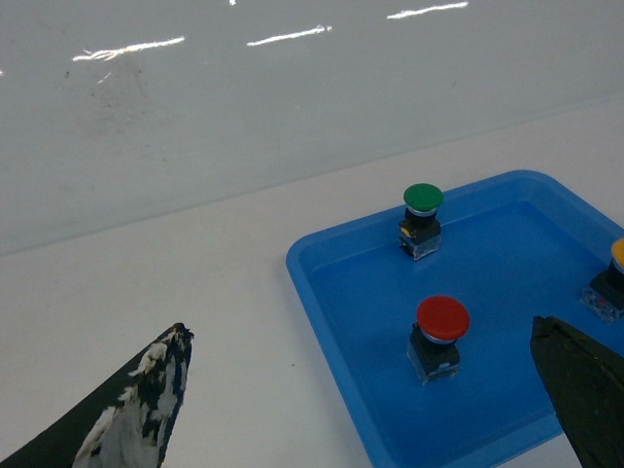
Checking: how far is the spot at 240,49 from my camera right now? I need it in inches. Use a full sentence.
The range from the camera to the spot at 240,49 is 20.0 in.
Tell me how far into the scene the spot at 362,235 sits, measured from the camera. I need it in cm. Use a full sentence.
The spot at 362,235 has a depth from the camera of 44.1 cm.
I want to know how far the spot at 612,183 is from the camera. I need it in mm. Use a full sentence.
The distance from the camera to the spot at 612,183 is 498 mm.
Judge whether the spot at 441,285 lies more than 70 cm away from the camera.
No.
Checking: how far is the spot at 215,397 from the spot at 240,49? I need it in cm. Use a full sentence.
A string stretched from the spot at 215,397 to the spot at 240,49 would measure 39.5 cm.
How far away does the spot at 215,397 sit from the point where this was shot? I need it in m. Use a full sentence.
Relative to the camera, the spot at 215,397 sits at a depth of 0.350 m.
